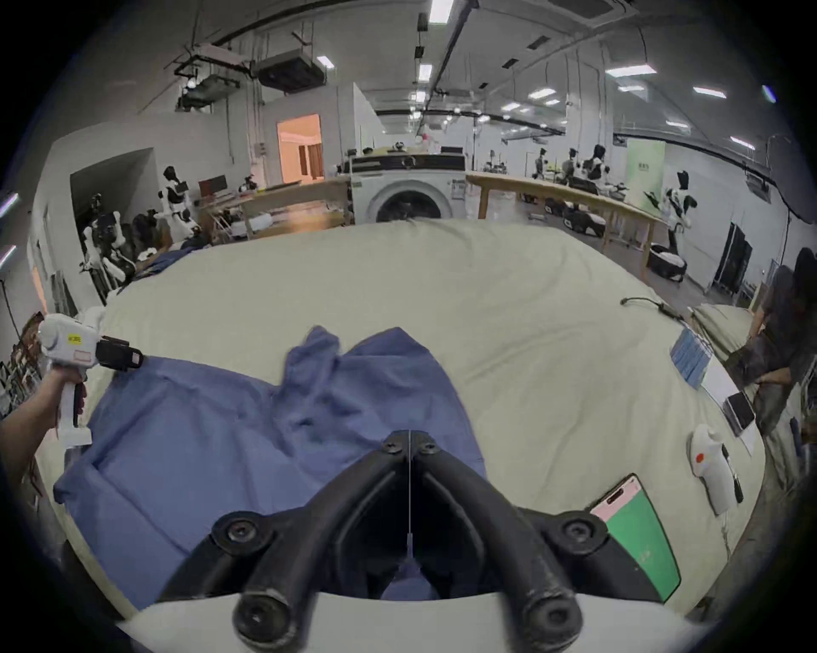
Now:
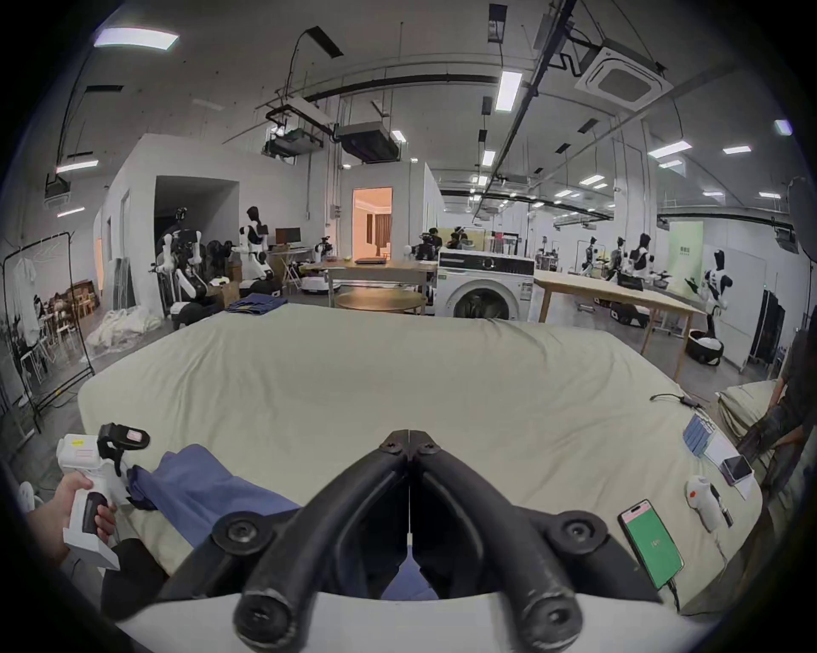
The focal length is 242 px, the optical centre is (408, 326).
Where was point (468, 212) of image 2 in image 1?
[409, 132]
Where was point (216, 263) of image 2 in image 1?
[144, 237]
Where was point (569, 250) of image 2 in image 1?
[518, 162]
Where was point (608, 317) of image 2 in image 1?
[561, 225]
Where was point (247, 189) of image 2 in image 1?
[164, 152]
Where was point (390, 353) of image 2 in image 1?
[268, 274]
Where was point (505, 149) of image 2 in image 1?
[444, 63]
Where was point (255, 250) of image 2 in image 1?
[178, 210]
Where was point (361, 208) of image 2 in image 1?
[288, 140]
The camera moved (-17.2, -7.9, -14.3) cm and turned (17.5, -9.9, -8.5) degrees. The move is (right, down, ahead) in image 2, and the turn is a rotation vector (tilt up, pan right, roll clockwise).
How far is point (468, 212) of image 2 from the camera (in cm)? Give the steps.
Same point in image 1: (409, 132)
Lens distortion: too large to triangulate
Estimated depth ≈ 732.5 cm
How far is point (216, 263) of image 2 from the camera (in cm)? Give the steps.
Same point in image 1: (144, 237)
Lens distortion: too large to triangulate
Estimated depth ≈ 350.8 cm
